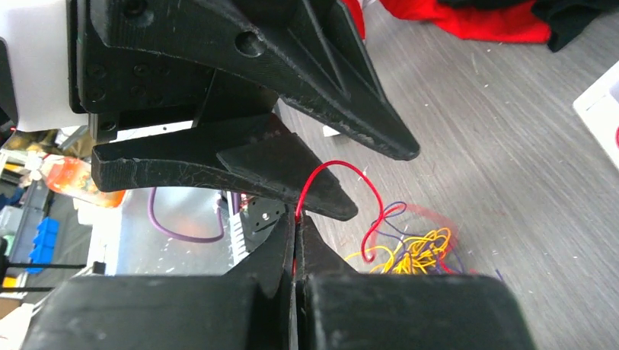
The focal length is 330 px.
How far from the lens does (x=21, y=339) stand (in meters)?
0.71

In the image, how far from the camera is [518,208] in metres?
0.34

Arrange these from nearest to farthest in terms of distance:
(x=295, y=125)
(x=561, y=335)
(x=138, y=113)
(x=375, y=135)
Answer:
(x=375, y=135) < (x=138, y=113) < (x=561, y=335) < (x=295, y=125)

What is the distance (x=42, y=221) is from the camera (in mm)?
3163

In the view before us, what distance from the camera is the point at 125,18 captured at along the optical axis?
0.09 meters

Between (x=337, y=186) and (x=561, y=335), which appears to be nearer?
(x=337, y=186)

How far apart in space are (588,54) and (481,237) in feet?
0.76

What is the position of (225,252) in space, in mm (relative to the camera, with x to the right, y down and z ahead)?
(-138, 129, 537)

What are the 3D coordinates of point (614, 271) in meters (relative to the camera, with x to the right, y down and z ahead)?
(0.257, 0.081, 0.281)

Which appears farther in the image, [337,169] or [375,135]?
[337,169]

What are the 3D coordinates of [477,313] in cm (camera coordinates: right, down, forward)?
(1.6, 1.3, 3.2)

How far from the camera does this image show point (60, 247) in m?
2.87

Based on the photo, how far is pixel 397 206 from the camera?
16.20 inches

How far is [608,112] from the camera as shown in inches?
11.64

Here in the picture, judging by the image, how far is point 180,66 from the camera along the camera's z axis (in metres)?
0.13

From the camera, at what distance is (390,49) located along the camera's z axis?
0.53 meters

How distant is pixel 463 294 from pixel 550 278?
0.35 meters

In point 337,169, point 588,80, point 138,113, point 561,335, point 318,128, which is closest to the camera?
point 138,113

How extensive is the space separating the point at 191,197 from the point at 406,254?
44.7 centimetres

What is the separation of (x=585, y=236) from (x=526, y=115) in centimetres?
14.3

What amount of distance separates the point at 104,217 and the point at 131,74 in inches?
33.48

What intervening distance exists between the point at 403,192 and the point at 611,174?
0.637ft

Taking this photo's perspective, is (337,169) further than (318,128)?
No
